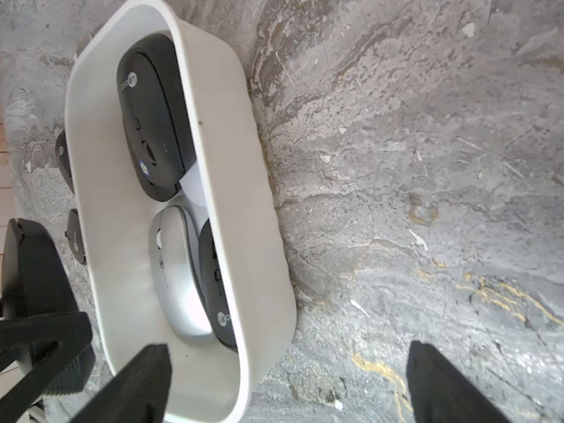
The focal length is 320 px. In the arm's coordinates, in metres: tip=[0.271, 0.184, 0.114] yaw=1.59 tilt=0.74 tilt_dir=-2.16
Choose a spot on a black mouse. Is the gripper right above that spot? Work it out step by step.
Black mouse: at (208, 278)
Spot straight below the gripper: (404, 266)
Error right in the picture ≈ -0.116 m
Error up in the picture ≈ -0.022 m
Picture right, in the arm's axes = (cos(yaw), sin(yaw)) = (cos(1.59), sin(1.59)) = (-0.019, 1.000)
Picture up, in the arm's axes = (-sin(yaw), cos(yaw)) = (-1.000, -0.019)
Move = error right × picture right + error up × picture up = -0.116 × (-0.019, 1.000) + (-0.022) × (-1.000, -0.019) = (0.024, -0.116) m
Target = tip + move = (0.271, 0.184) + (0.024, -0.116) = (0.295, 0.068) m
Distance to move = √(0.024² + (-0.116)²) = 0.118 m
Lined up (within 0.02 m)? 0.118 ≥ 0.02, so no
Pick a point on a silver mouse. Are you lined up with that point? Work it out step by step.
Silver mouse: at (173, 254)
Spot straight below the gripper: (404, 266)
Error right in the picture ≈ -0.170 m
Error up in the picture ≈ -0.019 m (as if seen from straight overhead; perspective puts the point's pixel above the landing spot)
Picture right, in the arm's axes = (cos(yaw), sin(yaw)) = (cos(1.59), sin(1.59)) = (-0.019, 1.000)
Picture up, in the arm's axes = (-sin(yaw), cos(yaw)) = (-1.000, -0.019)
Move = error right × picture right + error up × picture up = -0.170 × (-0.019, 1.000) + (-0.019) × (-1.000, -0.019) = (0.022, -0.170) m
Target = tip + move = (0.271, 0.184) + (0.022, -0.170) = (0.293, 0.014) m
Distance to move = √(0.022² + (-0.170)²) = 0.171 m
Lined up (within 0.02 m)? 0.171 ≥ 0.02, so no
